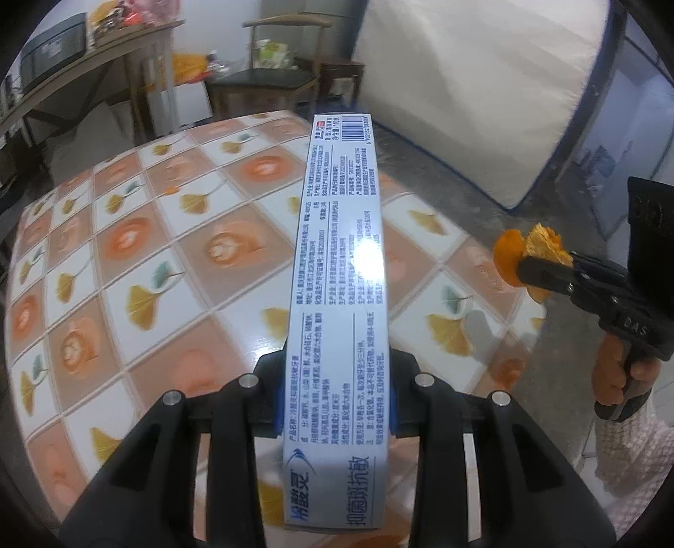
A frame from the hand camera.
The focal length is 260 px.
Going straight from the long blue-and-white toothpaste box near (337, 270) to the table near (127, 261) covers 25.9 centimetres.
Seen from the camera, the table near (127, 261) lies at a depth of 21.6 centimetres.
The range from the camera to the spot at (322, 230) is 10.3 centimetres.
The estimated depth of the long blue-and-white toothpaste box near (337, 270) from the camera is 9.6 centimetres.
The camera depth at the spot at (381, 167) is 126.8 centimetres.
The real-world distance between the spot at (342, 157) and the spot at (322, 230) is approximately 4.6 centimetres.
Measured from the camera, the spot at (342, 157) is 12.3 centimetres away.
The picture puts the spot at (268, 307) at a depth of 21.4 centimetres.
